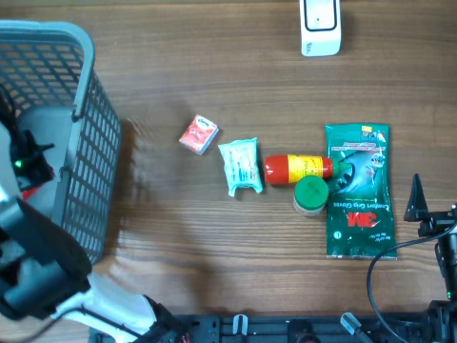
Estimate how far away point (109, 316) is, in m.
0.58
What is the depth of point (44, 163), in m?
0.73
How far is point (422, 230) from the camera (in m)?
0.71
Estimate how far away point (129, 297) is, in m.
0.66
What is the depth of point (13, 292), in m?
0.46
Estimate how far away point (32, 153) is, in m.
0.70
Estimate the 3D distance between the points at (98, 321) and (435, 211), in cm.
51.5
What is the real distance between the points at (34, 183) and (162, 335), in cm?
32.6
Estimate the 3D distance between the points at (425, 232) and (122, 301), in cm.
47.5
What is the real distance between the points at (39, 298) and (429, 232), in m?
0.56
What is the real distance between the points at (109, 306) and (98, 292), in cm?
3.9
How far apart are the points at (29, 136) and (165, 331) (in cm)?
40.3
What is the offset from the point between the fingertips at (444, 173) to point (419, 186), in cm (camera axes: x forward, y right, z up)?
-2.6, -5.0, -2.0
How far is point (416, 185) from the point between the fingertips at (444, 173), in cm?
6.2
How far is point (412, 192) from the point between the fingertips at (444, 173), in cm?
6.3
